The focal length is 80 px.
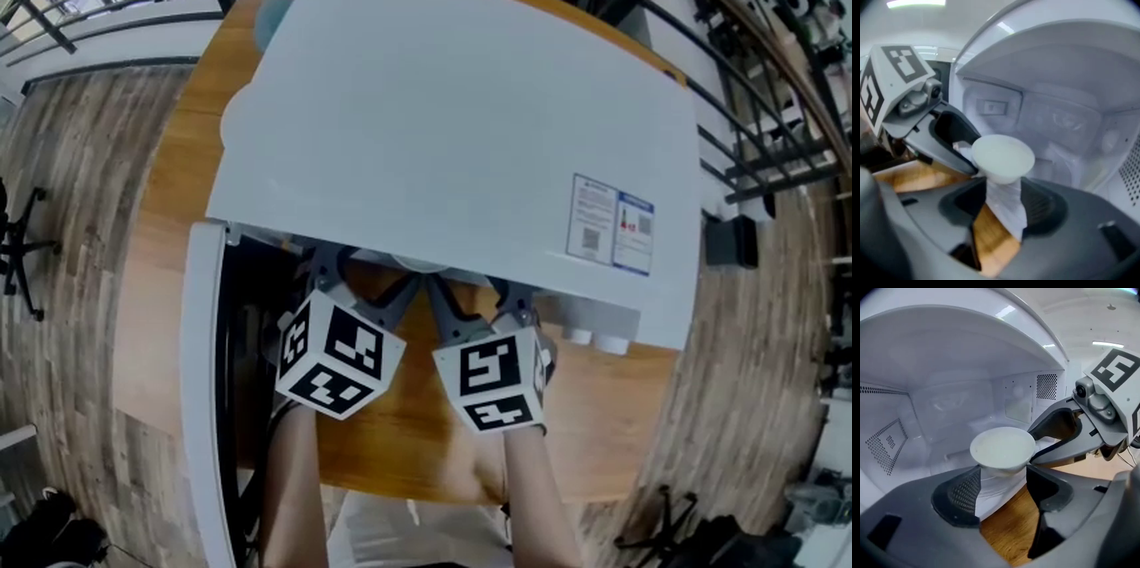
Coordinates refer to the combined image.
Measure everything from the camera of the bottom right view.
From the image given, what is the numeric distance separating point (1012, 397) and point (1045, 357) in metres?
0.174

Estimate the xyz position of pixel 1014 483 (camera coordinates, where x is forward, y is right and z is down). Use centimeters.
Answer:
(11.4, 2.3, 8.8)

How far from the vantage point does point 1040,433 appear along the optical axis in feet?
0.481

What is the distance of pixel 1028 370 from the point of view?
0.163 metres

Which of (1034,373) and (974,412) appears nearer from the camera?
(1034,373)

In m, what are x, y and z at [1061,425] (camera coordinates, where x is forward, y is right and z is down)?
(0.126, 0.110, -0.004)

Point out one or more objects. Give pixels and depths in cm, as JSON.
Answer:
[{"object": "white bowl", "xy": [1003, 448], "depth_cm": 11.1}]

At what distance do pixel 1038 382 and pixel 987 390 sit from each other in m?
0.203

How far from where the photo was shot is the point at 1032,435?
146 mm

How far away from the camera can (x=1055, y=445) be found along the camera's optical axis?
93 mm

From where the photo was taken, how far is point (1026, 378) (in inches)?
7.46

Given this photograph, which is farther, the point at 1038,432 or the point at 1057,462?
the point at 1038,432

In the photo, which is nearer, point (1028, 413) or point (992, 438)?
point (992, 438)

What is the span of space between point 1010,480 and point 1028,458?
0.179ft

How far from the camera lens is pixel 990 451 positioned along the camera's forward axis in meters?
0.106

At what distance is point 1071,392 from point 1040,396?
80 millimetres

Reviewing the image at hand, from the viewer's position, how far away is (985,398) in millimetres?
322

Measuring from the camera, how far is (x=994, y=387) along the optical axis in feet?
0.980
